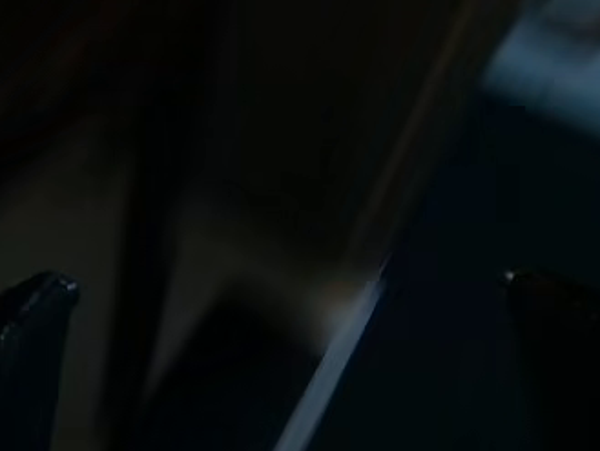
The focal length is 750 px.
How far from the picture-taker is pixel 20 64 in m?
0.374

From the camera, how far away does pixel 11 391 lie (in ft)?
0.270

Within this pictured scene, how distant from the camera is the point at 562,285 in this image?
106 millimetres

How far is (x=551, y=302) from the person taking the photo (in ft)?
0.346

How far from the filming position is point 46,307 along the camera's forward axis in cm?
9.6
